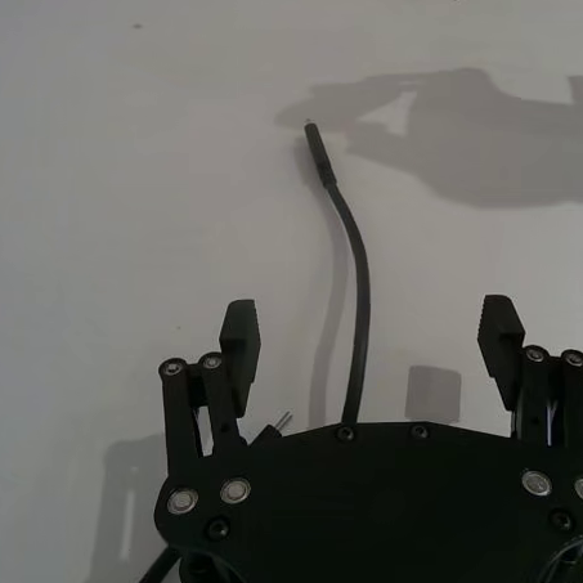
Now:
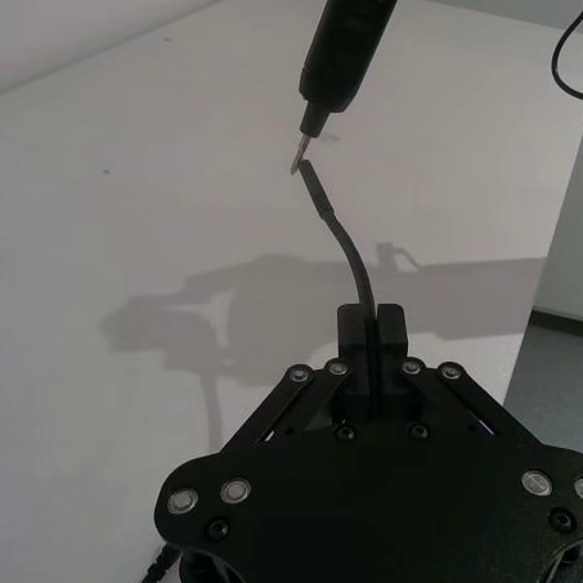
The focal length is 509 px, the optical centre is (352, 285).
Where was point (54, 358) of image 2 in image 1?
[75, 241]
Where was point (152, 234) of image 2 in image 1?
[191, 101]
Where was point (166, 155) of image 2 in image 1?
[209, 12]
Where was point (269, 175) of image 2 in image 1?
[332, 34]
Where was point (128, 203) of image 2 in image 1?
[163, 66]
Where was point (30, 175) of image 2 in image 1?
[52, 35]
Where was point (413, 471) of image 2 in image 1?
on the gripper
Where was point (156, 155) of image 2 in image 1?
[197, 12]
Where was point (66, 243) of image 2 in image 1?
[91, 111]
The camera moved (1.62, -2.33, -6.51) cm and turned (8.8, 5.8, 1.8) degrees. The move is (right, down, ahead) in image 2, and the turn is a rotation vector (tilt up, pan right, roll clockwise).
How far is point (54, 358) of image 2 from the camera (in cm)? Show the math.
Match in image 1: (75, 241)
Lens distortion: small
With the camera's turn undone = (75, 241) rotated by (-8.8, -5.8, -1.8) degrees = (4, 329)
Disparity in x = 4 - 54 = -50 px
Pixels from centre = 4 - 352 = -348 px
Depth = (focal length × move right - pixels from centre × move ahead) / disparity = (509 × 1.62 - (-348) × (-6.51)) / (-50) = (824.58 - 2265.48) / (-50) = -1440.9 / (-50) = 28.8 cm
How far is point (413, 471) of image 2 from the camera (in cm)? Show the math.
Match in image 1: it moves with the camera, so can't triangulate
Estimated depth ≈ 10.7 cm
